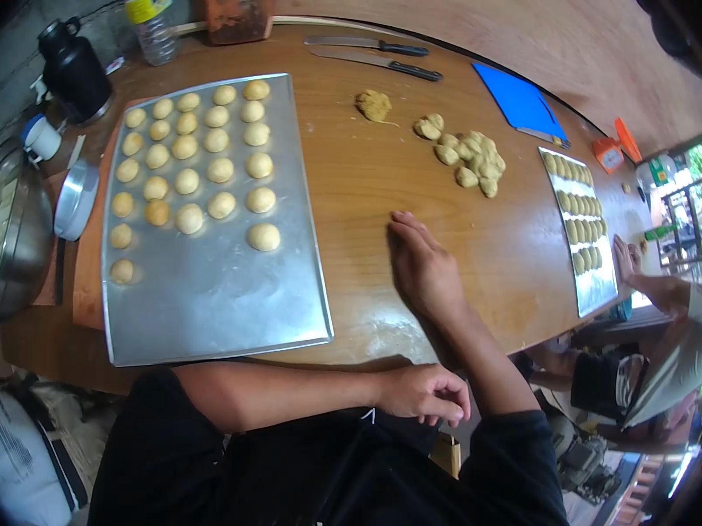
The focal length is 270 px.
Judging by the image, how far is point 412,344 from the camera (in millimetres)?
379

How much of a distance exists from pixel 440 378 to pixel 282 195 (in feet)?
1.03

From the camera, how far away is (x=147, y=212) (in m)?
0.28

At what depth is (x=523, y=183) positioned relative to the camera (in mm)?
503

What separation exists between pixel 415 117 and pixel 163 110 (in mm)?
461

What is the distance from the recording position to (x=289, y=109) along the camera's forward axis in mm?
373

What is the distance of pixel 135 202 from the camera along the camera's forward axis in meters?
0.30

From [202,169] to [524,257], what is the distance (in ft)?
1.95

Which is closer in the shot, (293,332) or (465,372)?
(293,332)

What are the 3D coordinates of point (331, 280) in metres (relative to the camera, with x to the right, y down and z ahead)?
(-0.026, 0.023, 0.359)

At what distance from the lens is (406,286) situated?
1.217 feet

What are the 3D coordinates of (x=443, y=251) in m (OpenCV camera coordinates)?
(0.126, -0.016, 0.353)

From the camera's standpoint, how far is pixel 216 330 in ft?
0.98

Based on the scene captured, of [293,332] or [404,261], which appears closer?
[293,332]

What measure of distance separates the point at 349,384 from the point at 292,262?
165 millimetres

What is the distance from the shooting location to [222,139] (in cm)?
32.8

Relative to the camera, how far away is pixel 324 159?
15.53 inches

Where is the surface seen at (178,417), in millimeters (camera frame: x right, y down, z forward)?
(-196, 179, 226)

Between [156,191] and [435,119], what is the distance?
490mm

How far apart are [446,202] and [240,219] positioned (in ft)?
1.08
